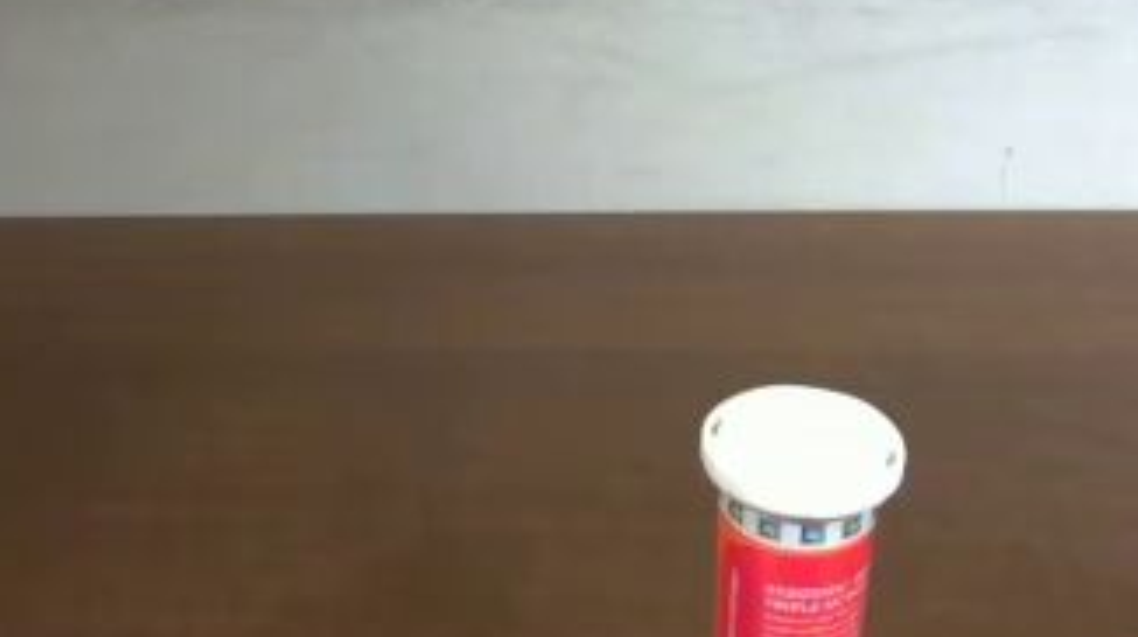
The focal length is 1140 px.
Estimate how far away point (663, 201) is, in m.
0.624
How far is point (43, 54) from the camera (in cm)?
63.1
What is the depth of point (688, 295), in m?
0.541
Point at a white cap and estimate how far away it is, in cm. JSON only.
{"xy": [807, 456], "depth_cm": 18.6}
